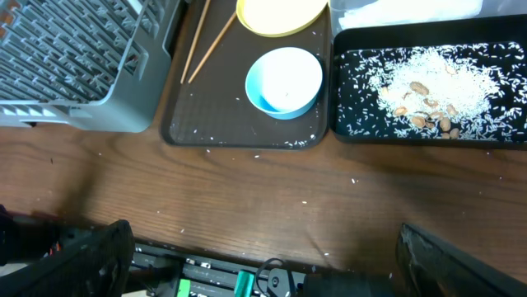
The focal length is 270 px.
Laterally, the light blue bowl at (284, 75) lies away from the gripper tips by 3.7 centimetres to the right.
The light blue bowl at (284, 75) lies ahead of the gripper tips, along the gripper axis, by 38.8 centimetres.
